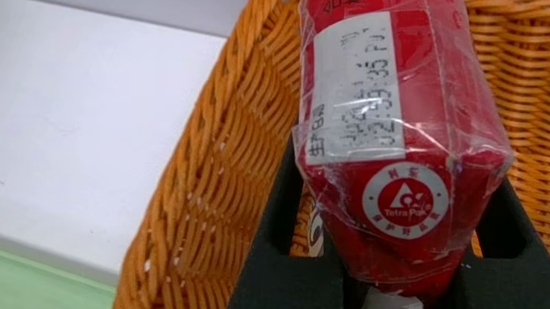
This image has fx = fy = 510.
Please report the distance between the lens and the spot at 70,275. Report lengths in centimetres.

Roughly 28.0 cm from the viewpoint.

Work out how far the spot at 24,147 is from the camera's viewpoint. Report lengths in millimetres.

The depth is 329 mm.

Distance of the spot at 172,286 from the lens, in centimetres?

I'd say 19.1 cm.

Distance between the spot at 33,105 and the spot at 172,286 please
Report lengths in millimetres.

Estimated: 207 mm.

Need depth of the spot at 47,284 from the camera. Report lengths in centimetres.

Its depth is about 28.4 cm.

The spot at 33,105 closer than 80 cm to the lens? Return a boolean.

true

